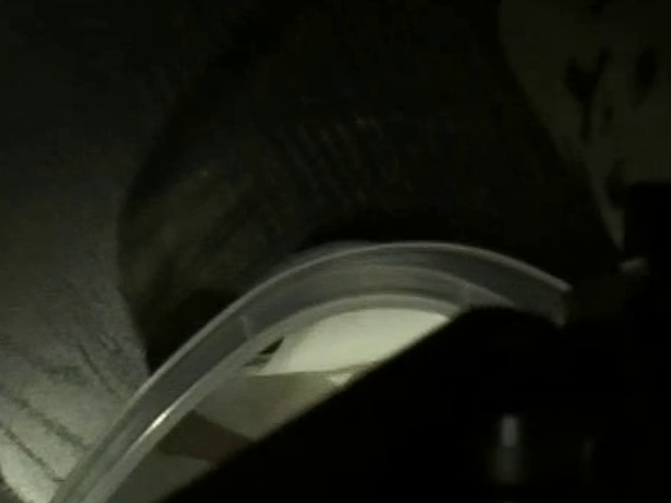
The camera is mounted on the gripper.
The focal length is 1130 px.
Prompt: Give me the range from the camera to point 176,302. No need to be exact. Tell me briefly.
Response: From where the picture was taken, point 176,302 is about 14 inches away.

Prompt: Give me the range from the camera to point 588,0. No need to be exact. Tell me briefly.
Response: From where the picture was taken, point 588,0 is about 9 inches away.

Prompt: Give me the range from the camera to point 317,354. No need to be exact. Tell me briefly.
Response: From where the picture was taken, point 317,354 is about 13 inches away.

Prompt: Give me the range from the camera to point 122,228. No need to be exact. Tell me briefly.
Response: From where the picture was taken, point 122,228 is about 13 inches away.

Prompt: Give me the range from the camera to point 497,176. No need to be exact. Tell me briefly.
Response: From where the picture was taken, point 497,176 is about 13 inches away.

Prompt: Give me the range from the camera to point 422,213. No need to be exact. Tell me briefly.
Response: From where the picture was taken, point 422,213 is about 13 inches away.

